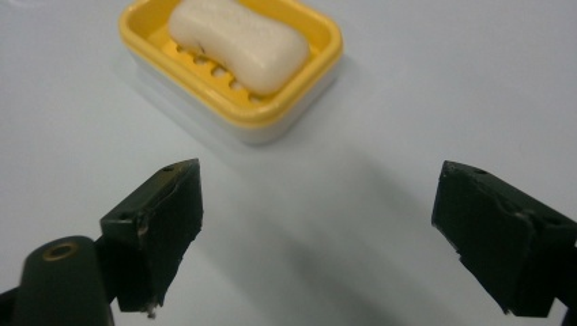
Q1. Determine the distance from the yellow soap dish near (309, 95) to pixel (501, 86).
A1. 0.141 meters

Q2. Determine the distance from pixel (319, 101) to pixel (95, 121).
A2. 0.150 meters

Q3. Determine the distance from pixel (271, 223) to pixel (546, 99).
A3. 0.205 meters

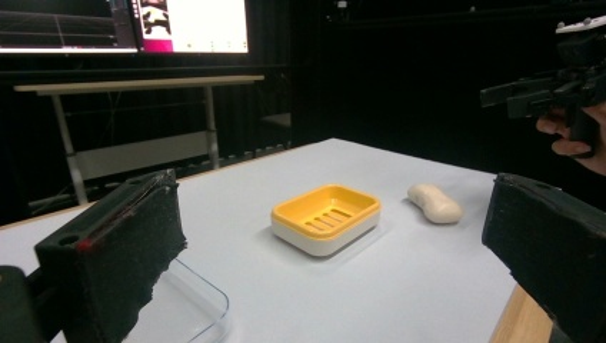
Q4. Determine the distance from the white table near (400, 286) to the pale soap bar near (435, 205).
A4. 0.154 meters

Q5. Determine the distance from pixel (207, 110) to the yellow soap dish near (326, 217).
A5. 1.467 meters

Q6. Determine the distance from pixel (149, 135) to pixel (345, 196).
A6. 1.702 meters

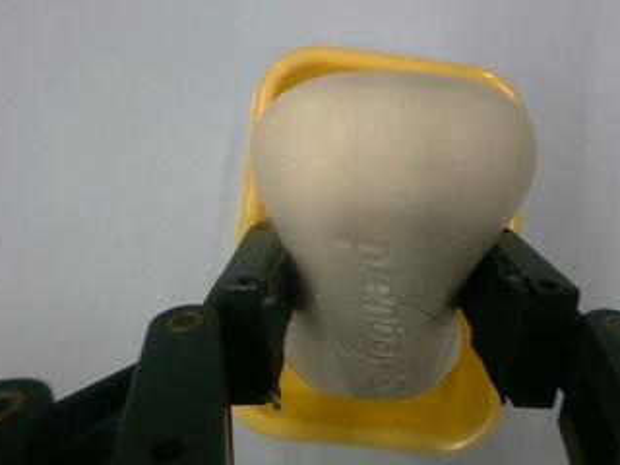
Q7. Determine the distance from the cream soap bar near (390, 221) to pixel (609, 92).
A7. 0.170 meters

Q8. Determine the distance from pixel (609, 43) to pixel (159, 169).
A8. 0.197 meters

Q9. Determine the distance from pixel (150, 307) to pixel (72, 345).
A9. 0.033 meters

